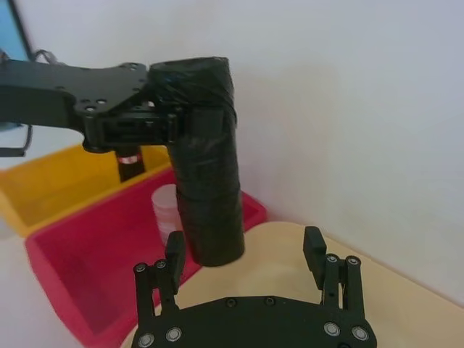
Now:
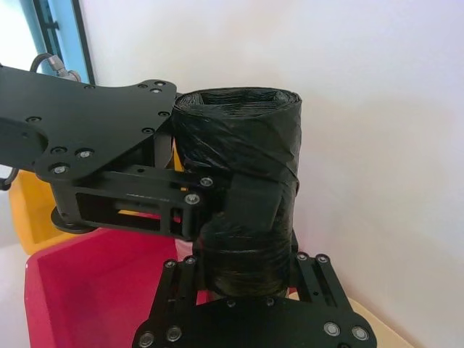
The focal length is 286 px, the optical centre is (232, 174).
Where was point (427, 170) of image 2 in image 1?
[330, 110]
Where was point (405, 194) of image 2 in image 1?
[321, 132]
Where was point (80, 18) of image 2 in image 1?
[21, 26]
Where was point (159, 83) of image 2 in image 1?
[133, 64]
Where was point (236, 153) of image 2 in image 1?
[195, 90]
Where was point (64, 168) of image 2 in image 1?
[92, 108]
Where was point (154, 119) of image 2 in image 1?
[137, 83]
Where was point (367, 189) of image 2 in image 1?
[297, 135]
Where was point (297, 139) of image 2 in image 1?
[230, 81]
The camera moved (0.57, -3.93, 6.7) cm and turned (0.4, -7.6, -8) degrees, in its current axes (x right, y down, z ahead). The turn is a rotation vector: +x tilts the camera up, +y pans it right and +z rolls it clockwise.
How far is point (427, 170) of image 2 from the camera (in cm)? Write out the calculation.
Match in image 1: (330, 110)
Lens distortion: small
Corrected for the turn = (330, 110) rotated by (-0.4, 7.6, 8) degrees = (383, 126)
Parallax in x = 383 - 427 = -44 px
Pixels from centre = 383 - 232 = 151 px
Depth = (focal length * move right - pixels from centre * move ahead) / parallax = (286 * 0.57 - 151 * 6.7) / (-44) = (163.02 - 1011.7) / (-44) = -848.68 / (-44) = 19.3 cm
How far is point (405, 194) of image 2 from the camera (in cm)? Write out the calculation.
Match in image 1: (321, 132)
Lens distortion: small
Corrected for the turn = (321, 132) rotated by (-0.4, 7.6, 8) degrees = (370, 148)
Parallax in y = 148 - 194 = -46 px
Pixels from centre = 148 - 174 = -26 px
Depth = (focal length * move down - pixels from centre * move ahead) / parallax = (286 * (-3.93) - (-26) * 6.7) / (-46) = (-1123.98 - (-174.2)) / (-46) = -949.78 / (-46) = 20.6 cm
